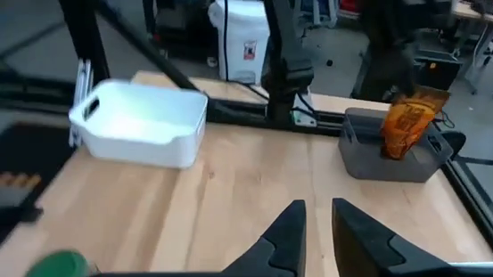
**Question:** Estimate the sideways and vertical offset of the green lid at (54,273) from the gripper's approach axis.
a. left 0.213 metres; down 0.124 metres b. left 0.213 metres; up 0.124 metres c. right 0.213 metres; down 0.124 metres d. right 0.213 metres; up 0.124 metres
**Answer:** a

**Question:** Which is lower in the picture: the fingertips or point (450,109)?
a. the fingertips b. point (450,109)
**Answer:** a

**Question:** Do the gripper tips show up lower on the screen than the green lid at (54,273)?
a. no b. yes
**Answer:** a

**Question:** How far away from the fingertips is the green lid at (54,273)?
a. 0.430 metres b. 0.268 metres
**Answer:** b

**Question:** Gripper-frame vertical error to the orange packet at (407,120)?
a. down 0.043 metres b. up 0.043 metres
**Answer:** a

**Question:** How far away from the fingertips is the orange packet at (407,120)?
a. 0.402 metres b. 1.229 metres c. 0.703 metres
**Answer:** a

